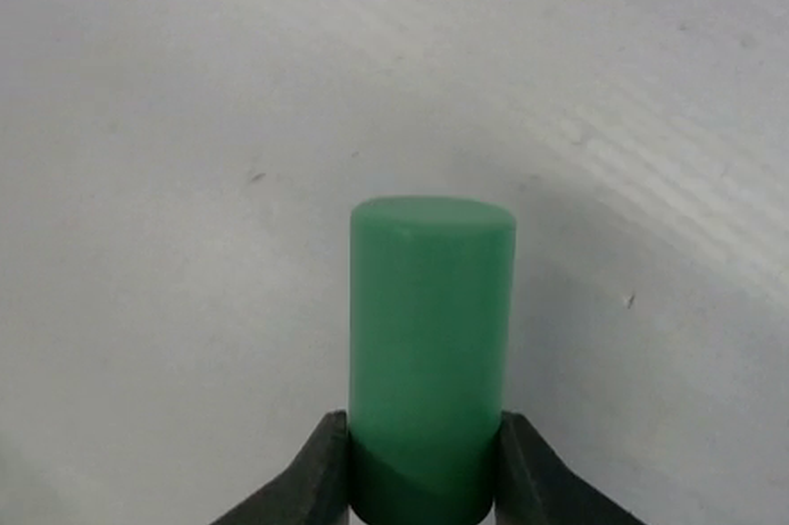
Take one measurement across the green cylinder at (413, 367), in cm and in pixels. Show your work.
Physical size ≈ 2.7 cm
Opposite edges: (351, 367), (502, 368)
Size in the image = √((502 - 351)² + (368 - 367)²) = 151 px
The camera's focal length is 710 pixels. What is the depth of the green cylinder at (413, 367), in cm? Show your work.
Distance = focal length × physical size / size in the image = 710 × 2.7 / 151 = 12.7 cm
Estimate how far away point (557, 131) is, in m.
0.169
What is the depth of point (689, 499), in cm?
17.8
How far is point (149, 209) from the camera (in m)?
0.189
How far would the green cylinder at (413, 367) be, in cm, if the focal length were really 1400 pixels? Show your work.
Distance = focal length × physical size / size in the image = 1400 × 2.7 / 151 = 25.0 cm
